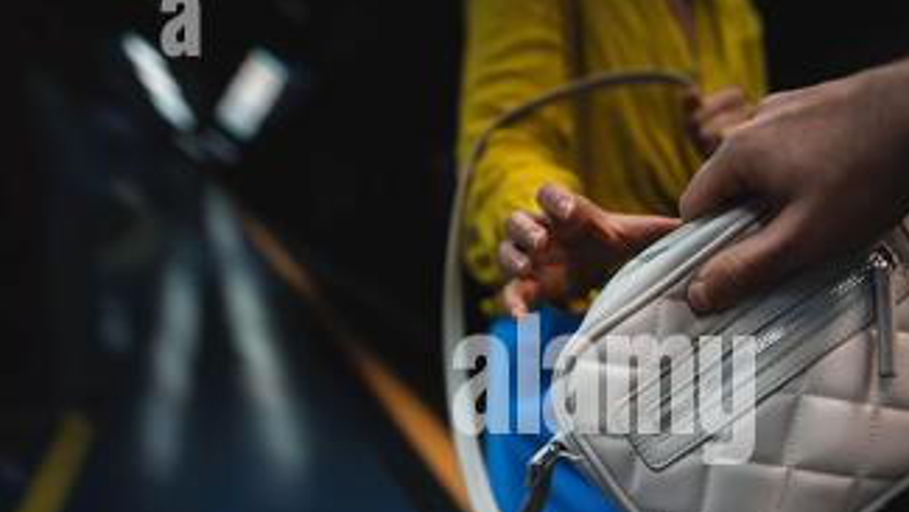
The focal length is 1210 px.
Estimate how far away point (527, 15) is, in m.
0.651
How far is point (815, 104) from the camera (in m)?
0.491
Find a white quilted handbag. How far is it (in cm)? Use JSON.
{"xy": [804, 387], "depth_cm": 56.0}
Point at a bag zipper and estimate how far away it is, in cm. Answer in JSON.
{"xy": [778, 351], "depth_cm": 55.2}
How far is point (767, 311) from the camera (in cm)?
54.5
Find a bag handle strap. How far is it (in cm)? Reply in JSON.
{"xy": [454, 317], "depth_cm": 67.8}
